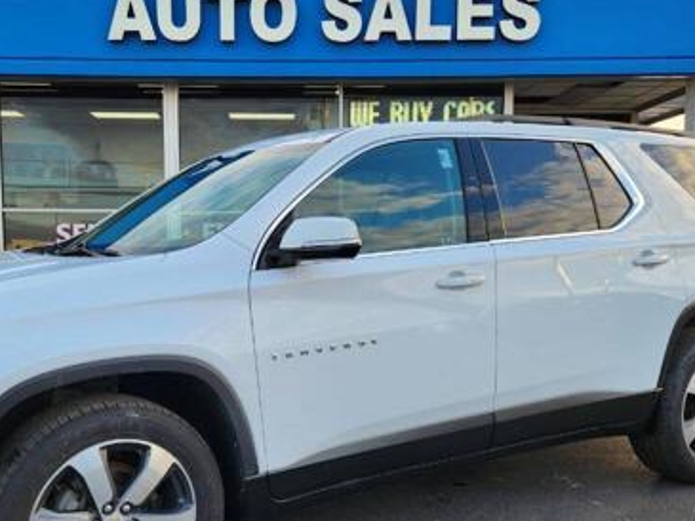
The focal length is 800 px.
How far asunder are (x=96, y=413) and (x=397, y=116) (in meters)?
11.0

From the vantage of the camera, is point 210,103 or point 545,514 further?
point 210,103

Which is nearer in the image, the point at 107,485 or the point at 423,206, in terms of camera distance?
the point at 107,485

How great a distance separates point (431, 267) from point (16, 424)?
172 cm

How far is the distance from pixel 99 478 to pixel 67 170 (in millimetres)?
10554

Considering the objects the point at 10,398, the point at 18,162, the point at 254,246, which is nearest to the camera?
the point at 10,398

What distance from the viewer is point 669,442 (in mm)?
4167

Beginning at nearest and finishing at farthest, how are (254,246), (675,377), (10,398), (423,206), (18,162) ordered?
(10,398)
(254,246)
(423,206)
(675,377)
(18,162)

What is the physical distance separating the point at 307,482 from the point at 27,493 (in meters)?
1.07

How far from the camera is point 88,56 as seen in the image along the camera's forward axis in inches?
441

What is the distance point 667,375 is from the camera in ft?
13.7

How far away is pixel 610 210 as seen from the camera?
13.3 ft

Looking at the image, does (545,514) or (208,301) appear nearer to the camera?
(208,301)

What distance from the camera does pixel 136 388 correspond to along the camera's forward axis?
9.35ft

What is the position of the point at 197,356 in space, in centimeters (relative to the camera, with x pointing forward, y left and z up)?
(270, 52, -33)

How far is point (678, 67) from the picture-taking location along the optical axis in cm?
1212

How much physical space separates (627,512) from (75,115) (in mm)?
10574

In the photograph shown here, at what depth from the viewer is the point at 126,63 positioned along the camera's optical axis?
11.3 metres

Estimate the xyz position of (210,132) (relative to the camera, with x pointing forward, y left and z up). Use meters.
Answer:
(12.55, 2.17, 2.01)

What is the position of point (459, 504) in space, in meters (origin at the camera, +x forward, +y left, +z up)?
(4.05, -0.57, -1.25)

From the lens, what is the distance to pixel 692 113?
41.4ft

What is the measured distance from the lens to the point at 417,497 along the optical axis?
163 inches

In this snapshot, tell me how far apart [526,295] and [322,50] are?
8.76 m
